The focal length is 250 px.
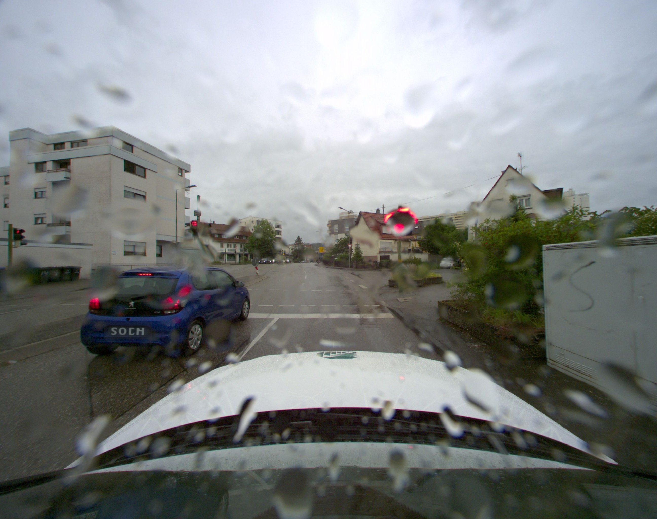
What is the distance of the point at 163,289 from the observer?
3935mm

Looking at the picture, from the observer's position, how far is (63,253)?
15668 millimetres

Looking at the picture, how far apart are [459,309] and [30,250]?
2211 cm

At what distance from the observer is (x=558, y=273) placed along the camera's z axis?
2.90 m

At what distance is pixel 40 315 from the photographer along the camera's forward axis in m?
7.02

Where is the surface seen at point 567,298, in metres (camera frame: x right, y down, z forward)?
(2.66, 0.45, 2.80)

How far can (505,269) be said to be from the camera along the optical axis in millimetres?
3984

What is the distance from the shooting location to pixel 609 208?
2864cm

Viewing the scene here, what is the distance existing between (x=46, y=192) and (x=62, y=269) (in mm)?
18940

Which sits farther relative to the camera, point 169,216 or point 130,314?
point 169,216

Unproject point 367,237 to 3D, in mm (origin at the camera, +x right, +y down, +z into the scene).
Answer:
(5553, -3239, 39608)

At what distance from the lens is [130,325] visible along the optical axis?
371cm

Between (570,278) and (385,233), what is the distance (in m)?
36.8

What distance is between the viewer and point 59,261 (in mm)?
15479

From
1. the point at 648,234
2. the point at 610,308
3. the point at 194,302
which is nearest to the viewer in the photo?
the point at 648,234

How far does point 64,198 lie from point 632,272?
4113 centimetres

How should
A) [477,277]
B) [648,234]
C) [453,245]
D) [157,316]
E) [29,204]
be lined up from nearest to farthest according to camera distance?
[648,234] < [157,316] < [477,277] < [453,245] < [29,204]

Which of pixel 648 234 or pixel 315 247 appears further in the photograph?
pixel 315 247

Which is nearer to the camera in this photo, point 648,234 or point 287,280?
point 648,234

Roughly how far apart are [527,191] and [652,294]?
96.6ft

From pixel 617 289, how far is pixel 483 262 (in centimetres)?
199

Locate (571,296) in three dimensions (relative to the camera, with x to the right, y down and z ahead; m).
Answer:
(2.67, 0.43, 2.75)

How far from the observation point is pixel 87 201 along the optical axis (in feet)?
82.1
